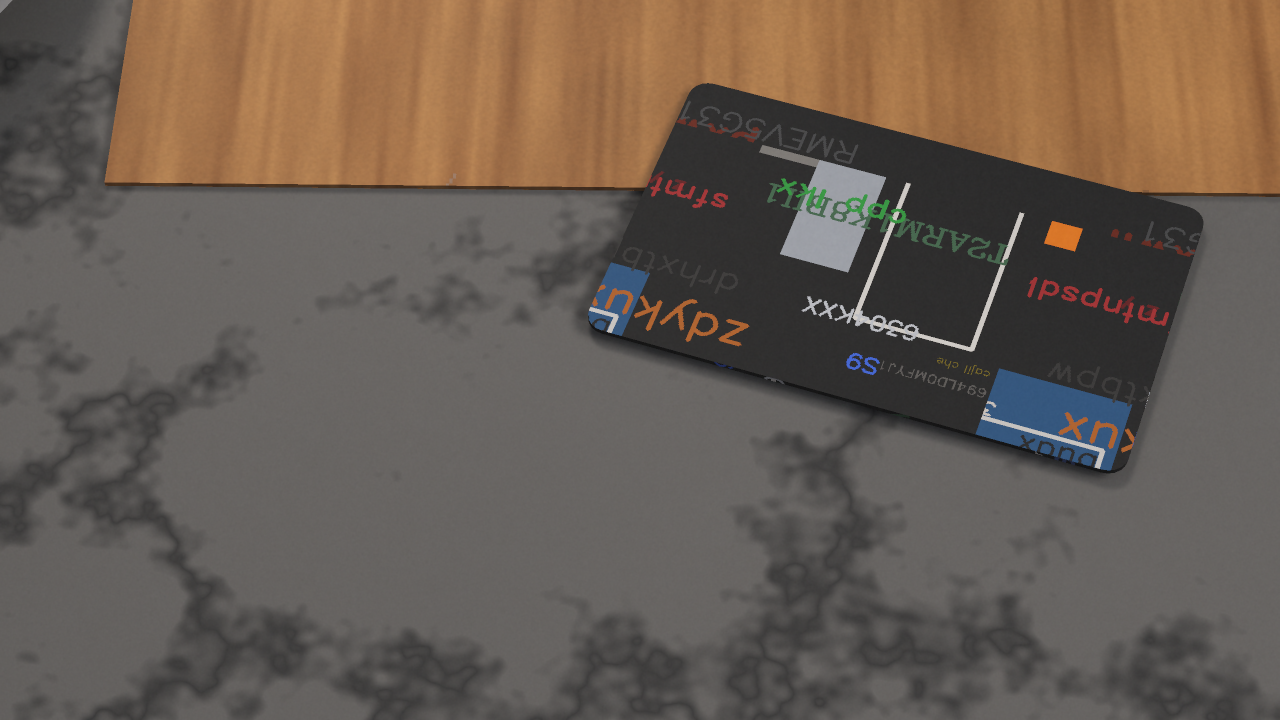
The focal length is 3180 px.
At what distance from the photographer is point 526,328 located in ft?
1.622

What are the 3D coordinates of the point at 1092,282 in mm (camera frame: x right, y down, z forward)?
(71, -12, 497)

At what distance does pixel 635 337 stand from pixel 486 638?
5.8cm

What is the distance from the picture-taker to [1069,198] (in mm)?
507

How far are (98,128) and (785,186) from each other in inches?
4.44

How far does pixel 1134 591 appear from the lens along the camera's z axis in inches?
18.28

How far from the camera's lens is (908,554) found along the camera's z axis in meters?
0.469

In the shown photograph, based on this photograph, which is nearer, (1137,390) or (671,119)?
(1137,390)

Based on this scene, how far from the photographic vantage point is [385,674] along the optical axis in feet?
1.499

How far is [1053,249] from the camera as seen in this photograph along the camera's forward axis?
0.501 meters

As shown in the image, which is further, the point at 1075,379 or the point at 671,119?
the point at 671,119

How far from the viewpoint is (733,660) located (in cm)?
45.8

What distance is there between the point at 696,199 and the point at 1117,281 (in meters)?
0.068

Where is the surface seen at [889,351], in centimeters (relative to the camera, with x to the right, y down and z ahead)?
(3.8, -0.1, 48.9)

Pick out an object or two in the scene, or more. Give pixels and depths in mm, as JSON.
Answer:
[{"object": "card", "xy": [902, 275], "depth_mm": 498}]

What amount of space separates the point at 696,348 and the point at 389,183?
6.0 cm

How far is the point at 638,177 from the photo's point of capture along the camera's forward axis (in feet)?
1.678
